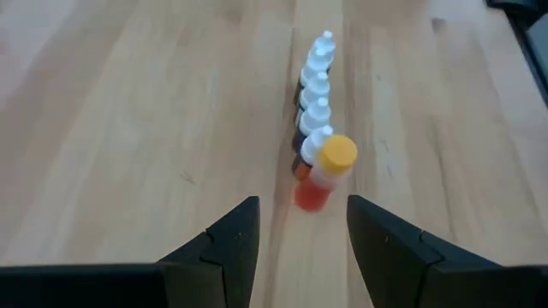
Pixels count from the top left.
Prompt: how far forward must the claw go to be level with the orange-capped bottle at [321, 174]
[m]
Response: 0.025m

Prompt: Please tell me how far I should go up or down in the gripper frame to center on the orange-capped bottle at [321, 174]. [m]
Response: 0.002m up

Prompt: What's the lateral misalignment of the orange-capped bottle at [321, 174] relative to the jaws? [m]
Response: 0.011m to the right

